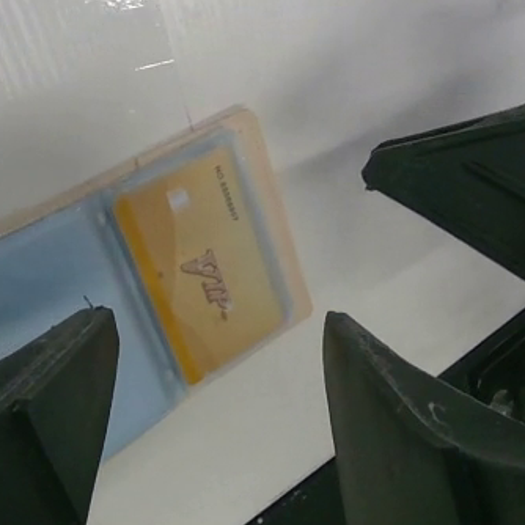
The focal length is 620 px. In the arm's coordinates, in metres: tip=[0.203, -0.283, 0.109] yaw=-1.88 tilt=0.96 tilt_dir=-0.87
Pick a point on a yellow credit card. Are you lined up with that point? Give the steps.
Yellow credit card: at (186, 225)
Where the gripper would land, going straight down: (73, 271)
Error right in the image: about 0.047 m
Error up in the image: about 0.014 m
Image right, in the arm's axes = (cos(yaw), sin(yaw)) = (cos(-1.88), sin(-1.88)) = (-0.304, -0.953)
Image up, in the arm's axes = (-sin(yaw), cos(yaw)) = (0.953, -0.304)
Move = error right * image right + error up * image up = 0.047 * (-0.304, -0.953) + 0.014 * (0.953, -0.304) = (-0.001, -0.049) m
New position = tip + move = (0.203, -0.283) + (-0.001, -0.049) = (0.202, -0.332) m
Distance to move = sqrt((-0.001)^2 + (-0.049)^2) = 0.049 m
Lined up (within 0.02 m)? 0.049 >= 0.02, so no
